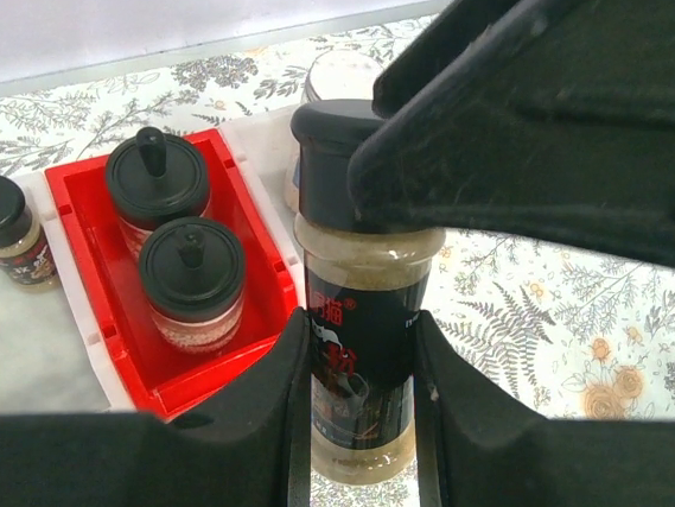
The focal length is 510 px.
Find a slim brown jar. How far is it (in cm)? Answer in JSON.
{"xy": [364, 260], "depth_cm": 11.7}
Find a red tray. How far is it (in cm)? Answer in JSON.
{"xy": [190, 375], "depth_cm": 33.8}
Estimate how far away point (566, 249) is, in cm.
52.1
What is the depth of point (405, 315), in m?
0.128
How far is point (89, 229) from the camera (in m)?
0.350
